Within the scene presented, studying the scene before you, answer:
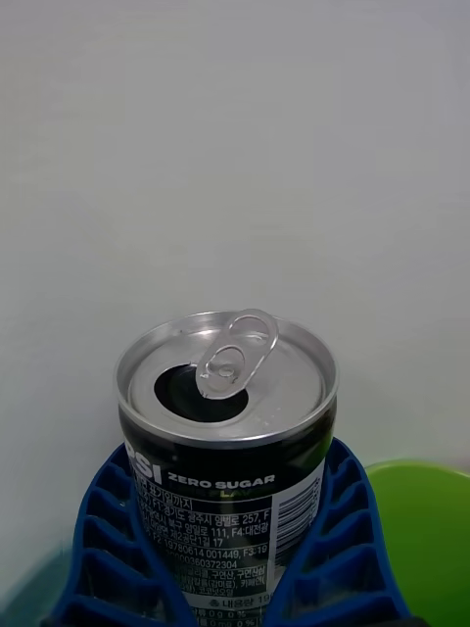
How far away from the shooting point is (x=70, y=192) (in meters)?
0.139

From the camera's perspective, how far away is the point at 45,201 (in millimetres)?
137

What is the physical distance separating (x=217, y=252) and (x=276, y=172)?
0.041 meters

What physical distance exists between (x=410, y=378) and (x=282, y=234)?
134mm

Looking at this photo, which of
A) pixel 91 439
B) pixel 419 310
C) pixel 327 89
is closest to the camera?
pixel 327 89

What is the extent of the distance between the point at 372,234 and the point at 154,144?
0.356ft

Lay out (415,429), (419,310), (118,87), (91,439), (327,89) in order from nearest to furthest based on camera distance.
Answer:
(118,87) < (327,89) < (91,439) < (419,310) < (415,429)

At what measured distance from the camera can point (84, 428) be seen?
18.1 cm

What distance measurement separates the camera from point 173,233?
0.512 ft

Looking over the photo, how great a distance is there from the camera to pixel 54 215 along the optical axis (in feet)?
0.460

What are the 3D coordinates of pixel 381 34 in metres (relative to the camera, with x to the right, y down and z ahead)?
(0.058, -0.110, 0.149)

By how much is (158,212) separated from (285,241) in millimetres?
58

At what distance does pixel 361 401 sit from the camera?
0.233 meters

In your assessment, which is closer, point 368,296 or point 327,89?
point 327,89

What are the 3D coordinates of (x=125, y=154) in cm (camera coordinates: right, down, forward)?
(-3.9, -5.9, 13.9)

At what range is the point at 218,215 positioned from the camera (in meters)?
0.159

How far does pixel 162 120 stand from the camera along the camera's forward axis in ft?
0.453

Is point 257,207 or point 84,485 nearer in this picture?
point 257,207

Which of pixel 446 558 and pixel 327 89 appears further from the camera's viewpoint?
pixel 446 558

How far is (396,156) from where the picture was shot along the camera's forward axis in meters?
0.172

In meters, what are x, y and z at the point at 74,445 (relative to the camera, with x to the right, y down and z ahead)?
(-0.076, 0.062, 0.183)

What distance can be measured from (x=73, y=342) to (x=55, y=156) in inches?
2.88

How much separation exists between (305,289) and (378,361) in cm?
7.4
